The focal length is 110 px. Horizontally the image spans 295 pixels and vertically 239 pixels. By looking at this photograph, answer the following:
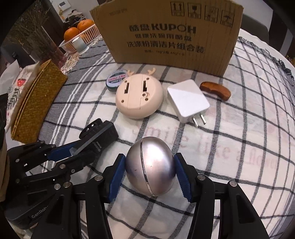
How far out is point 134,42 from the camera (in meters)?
0.158

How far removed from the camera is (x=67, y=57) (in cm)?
36.4

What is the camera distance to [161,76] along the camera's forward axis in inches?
7.56

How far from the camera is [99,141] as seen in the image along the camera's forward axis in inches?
5.37

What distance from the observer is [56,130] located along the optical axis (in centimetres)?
20.1

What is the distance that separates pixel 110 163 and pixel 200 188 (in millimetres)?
129

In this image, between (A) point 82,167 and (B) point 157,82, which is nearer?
(A) point 82,167

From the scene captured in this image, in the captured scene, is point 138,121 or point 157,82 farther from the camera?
point 138,121

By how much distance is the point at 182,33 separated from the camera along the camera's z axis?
116 mm

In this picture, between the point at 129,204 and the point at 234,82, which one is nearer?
the point at 129,204

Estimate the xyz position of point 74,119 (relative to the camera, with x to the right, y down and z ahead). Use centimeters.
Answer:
(-15.7, -1.5, 19.8)

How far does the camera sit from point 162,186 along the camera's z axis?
95mm

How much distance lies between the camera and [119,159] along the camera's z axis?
0.335ft

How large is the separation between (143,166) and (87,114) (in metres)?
0.160

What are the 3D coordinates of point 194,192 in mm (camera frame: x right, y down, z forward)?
(30, 44, 63)

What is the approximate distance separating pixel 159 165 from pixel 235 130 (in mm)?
130

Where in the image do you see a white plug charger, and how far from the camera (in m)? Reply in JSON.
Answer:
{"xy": [188, 100], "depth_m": 0.141}

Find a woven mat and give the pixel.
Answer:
(35, 103)

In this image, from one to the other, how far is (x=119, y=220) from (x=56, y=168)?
0.379ft

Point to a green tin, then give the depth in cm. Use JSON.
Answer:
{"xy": [115, 80], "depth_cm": 18.5}
